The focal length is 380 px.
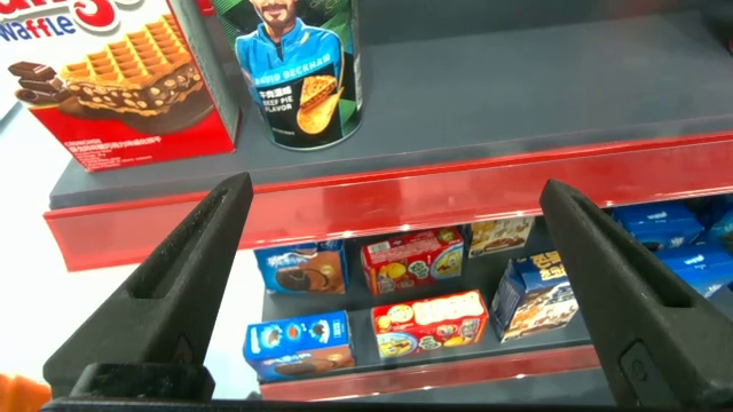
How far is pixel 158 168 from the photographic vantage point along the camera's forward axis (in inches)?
9.17

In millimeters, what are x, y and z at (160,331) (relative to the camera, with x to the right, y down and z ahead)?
(-40, 23, 73)

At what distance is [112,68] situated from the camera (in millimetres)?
187

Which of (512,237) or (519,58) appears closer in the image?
(519,58)

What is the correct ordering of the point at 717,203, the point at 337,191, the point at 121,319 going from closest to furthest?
the point at 121,319 → the point at 337,191 → the point at 717,203

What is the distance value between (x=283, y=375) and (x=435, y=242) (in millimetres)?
281

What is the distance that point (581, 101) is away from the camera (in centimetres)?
24.2

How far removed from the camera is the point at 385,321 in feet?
1.575

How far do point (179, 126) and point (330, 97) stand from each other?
0.090 meters

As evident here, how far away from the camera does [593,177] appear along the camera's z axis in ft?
0.737

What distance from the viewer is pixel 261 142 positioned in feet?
0.792

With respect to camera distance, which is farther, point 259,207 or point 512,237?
point 512,237

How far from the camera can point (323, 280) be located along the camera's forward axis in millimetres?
584

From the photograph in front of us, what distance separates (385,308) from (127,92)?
38.0 cm

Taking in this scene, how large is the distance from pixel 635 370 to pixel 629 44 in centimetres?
29.9

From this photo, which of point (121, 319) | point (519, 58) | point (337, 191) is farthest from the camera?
point (519, 58)

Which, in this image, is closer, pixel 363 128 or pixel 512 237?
pixel 363 128

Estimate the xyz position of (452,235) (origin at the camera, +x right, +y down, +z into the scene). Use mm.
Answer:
(127, 35, 551)

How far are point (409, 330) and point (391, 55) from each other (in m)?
0.332

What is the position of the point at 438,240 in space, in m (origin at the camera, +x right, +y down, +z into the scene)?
(0.104, 0.043, 0.546)

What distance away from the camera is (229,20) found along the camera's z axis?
0.182m

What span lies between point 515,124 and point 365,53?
13.4cm

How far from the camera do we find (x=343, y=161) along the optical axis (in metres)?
0.224
